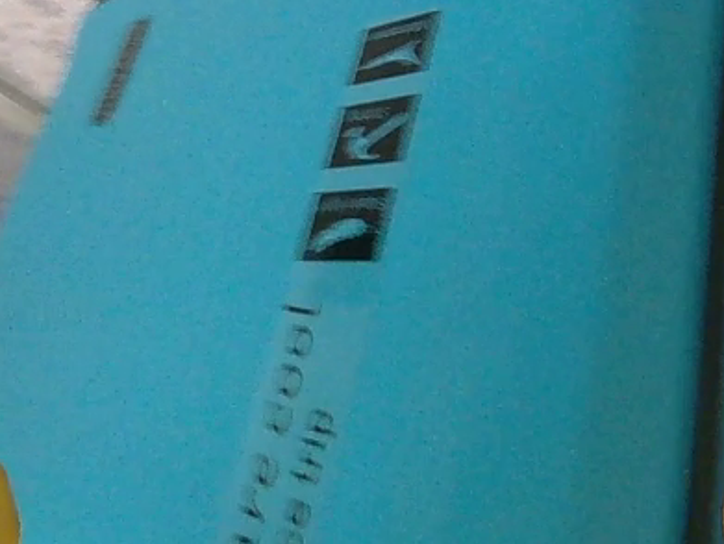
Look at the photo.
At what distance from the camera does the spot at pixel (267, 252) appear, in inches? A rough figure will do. Close to 8 in.
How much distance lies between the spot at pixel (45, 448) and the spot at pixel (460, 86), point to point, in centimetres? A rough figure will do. Close to 17 cm.
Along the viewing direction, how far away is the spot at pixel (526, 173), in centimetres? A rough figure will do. It's 17 cm away.
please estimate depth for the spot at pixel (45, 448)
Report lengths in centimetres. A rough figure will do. It's 24 cm away.
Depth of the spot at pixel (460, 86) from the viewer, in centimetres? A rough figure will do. Its depth is about 18 cm.
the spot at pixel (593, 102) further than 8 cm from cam yes
